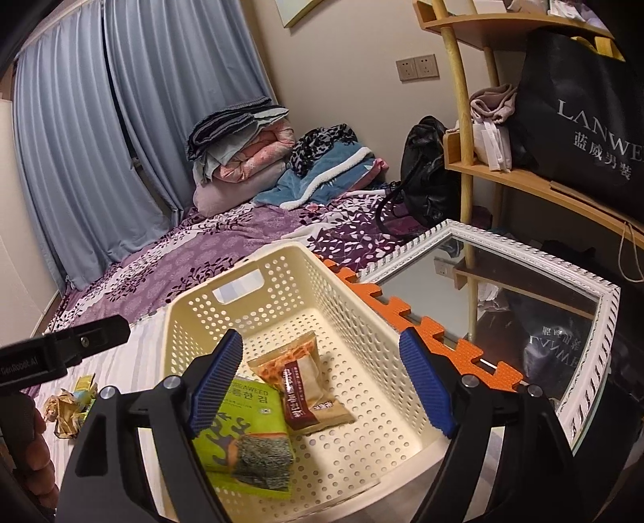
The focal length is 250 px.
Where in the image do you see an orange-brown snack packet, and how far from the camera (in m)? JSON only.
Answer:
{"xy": [306, 386], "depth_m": 0.213}

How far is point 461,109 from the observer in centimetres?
35.1

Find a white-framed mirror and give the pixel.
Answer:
(503,306)

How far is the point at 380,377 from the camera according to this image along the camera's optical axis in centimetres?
20.6

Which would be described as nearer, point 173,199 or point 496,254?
point 496,254

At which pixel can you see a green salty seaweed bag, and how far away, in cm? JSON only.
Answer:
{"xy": [246, 427], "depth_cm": 16.3}

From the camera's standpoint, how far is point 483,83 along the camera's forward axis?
444 millimetres

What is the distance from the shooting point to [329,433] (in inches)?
7.79

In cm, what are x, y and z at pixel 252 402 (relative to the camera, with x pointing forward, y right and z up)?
(20.2, -6.5, -12.9)

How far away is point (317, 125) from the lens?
1266 mm

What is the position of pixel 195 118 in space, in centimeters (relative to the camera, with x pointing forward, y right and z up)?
(126.4, -82.9, 96.4)

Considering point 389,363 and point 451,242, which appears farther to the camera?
point 451,242

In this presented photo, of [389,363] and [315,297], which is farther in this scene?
[315,297]

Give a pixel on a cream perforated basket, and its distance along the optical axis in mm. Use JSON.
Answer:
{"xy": [282, 274], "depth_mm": 328}

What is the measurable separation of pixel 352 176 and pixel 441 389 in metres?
1.038

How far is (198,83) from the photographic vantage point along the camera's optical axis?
115.2cm

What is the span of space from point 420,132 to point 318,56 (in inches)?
31.29

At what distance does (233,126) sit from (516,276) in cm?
121.9

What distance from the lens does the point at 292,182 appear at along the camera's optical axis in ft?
3.746

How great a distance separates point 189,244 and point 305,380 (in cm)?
101.7

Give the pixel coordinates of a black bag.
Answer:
(584, 105)

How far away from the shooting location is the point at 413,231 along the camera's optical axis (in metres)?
0.649
